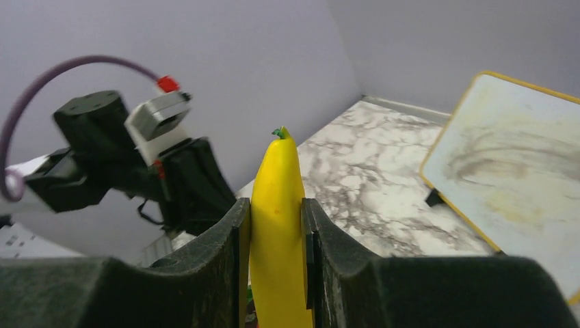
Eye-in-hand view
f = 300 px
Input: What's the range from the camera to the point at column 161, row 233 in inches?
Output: 33.8 in
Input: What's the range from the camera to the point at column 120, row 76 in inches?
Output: 26.6 in
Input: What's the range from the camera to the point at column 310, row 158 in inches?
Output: 32.2 in
